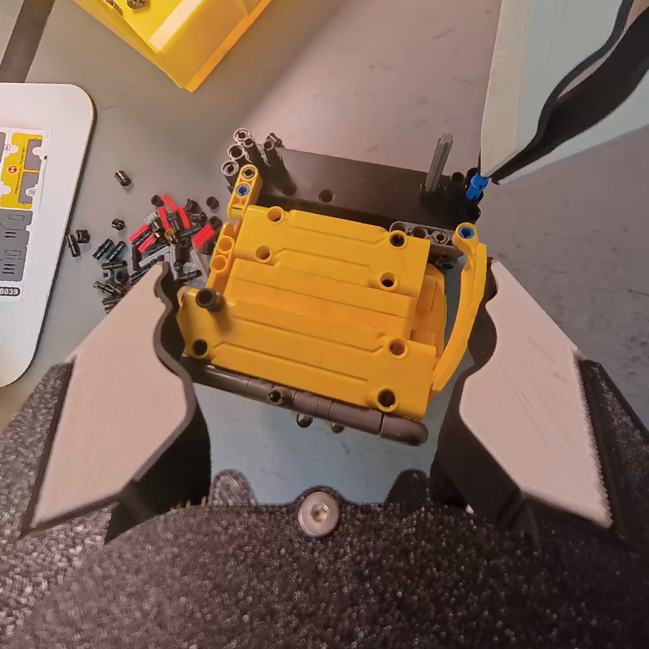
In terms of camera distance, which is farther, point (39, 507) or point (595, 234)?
point (595, 234)

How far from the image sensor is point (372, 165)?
14.2 cm

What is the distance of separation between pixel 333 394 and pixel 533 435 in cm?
5.9

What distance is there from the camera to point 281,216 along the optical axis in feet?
0.44

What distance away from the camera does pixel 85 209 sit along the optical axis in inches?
9.77

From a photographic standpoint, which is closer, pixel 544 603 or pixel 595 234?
pixel 544 603

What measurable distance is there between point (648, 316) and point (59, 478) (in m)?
0.24

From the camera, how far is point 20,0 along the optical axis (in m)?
0.27

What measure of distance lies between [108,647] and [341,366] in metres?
0.08

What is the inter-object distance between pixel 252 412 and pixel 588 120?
0.20 meters

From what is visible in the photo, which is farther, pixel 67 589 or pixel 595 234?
pixel 595 234

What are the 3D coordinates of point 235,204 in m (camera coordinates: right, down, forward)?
(-0.036, -0.049, 0.139)

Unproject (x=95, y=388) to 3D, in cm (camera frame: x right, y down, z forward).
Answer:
(-5.0, 1.3, 7.9)

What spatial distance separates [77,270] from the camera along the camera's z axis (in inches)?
9.71

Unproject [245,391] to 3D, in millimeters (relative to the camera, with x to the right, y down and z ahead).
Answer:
(-26, 21, 119)

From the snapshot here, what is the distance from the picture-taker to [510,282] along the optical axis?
112 mm

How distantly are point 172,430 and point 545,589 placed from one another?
0.208ft

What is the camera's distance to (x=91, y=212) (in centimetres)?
24.7

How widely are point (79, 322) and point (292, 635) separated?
10.26 inches

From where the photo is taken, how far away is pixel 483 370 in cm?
8.3

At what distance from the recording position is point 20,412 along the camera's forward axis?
0.07 meters
